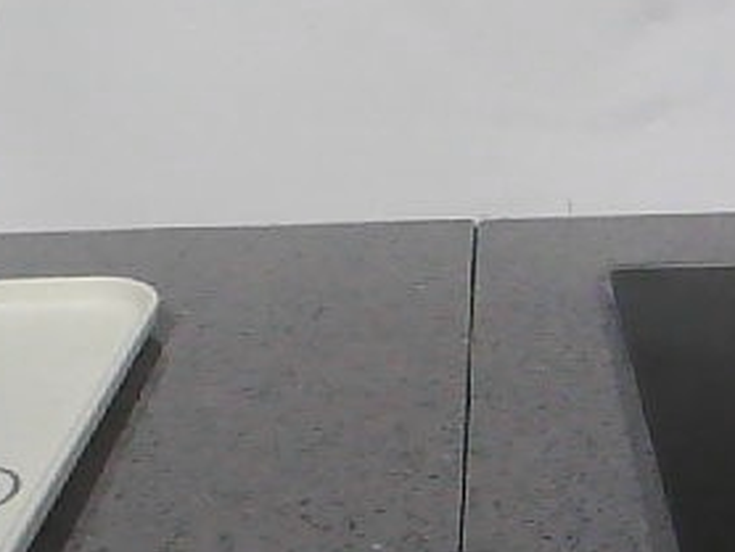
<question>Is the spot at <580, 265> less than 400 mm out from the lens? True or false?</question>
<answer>false</answer>
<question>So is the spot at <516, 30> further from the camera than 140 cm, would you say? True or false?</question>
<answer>false</answer>
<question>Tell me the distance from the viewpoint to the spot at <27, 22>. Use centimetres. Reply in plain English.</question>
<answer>Relative to the camera, the spot at <27, 22> sits at a depth of 67.2 cm.</answer>
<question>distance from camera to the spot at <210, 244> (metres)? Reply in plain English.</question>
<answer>The z-distance from the camera to the spot at <210, 244> is 0.670 m.</answer>
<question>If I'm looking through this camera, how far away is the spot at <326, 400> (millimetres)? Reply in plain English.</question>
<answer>The distance between the lens and the spot at <326, 400> is 478 mm.</answer>
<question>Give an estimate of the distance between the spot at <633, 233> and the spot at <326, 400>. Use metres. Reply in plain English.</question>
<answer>As the crow flies, the spot at <633, 233> to the spot at <326, 400> is 0.235 m.</answer>
